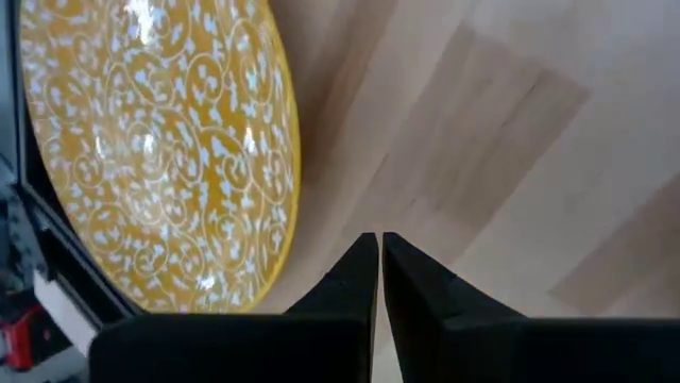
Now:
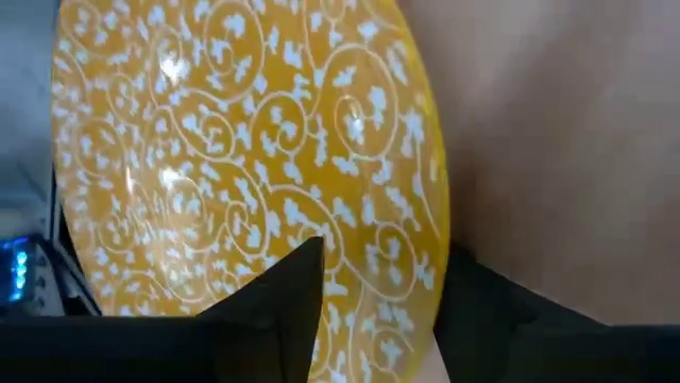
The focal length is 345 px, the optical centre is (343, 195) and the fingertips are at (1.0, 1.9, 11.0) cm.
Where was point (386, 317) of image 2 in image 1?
[275, 217]
